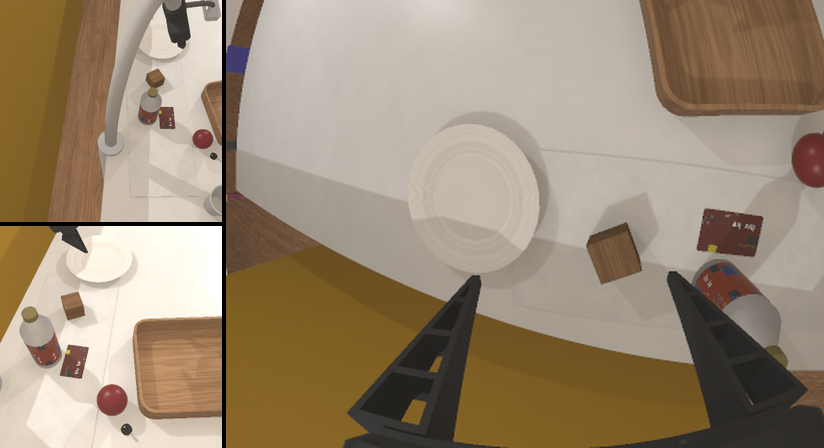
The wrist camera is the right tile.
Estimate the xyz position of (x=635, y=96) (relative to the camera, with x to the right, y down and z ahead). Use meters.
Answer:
(0.130, -0.150, 0.313)

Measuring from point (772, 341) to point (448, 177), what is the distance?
420 millimetres

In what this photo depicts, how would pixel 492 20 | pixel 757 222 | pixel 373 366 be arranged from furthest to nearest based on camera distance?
pixel 373 366, pixel 492 20, pixel 757 222

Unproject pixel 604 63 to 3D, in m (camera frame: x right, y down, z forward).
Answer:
(0.094, -0.193, 0.315)

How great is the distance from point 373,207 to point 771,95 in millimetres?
616

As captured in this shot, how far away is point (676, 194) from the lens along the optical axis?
1.050 ft

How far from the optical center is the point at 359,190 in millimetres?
474

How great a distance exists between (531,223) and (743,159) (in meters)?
0.28

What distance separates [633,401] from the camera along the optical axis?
0.64m

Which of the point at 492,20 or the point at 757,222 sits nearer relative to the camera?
the point at 757,222

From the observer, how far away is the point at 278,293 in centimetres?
76.3

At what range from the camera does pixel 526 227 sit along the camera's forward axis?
37.0cm

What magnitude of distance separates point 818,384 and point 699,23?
1.72m

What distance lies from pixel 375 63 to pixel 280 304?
0.81 meters

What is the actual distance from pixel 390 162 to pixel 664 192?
0.40 meters

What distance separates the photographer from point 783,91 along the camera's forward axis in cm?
24.3

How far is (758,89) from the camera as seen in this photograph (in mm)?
257

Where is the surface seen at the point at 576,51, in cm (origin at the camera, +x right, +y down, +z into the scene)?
(6.1, -21.4, 32.1)

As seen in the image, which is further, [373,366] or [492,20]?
[373,366]

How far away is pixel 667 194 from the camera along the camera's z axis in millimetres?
324

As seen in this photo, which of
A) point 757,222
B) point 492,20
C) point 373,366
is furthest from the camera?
point 373,366

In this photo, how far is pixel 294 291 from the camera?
0.81 metres
